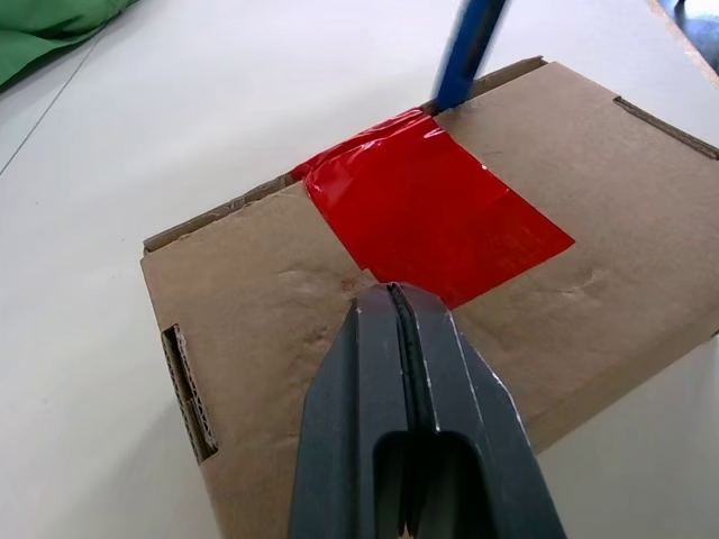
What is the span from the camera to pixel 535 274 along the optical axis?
10.7 cm

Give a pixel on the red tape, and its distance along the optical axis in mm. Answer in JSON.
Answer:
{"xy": [434, 212], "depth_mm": 122}

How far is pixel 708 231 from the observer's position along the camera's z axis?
0.352ft

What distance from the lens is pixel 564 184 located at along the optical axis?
123 millimetres

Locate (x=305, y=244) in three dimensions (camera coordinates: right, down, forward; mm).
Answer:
(-15, -7, 121)

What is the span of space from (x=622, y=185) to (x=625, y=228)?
15 millimetres

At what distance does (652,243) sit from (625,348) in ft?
0.103

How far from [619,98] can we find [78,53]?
1.337 ft

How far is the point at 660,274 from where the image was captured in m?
0.103

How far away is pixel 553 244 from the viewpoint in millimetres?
111

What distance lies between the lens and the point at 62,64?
1.166ft

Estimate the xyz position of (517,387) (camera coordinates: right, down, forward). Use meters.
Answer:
(0.033, 0.025, 0.092)

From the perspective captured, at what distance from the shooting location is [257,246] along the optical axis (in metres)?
0.122

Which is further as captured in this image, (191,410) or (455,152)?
(455,152)

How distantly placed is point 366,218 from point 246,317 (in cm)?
4.2

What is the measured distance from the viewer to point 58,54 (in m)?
0.366
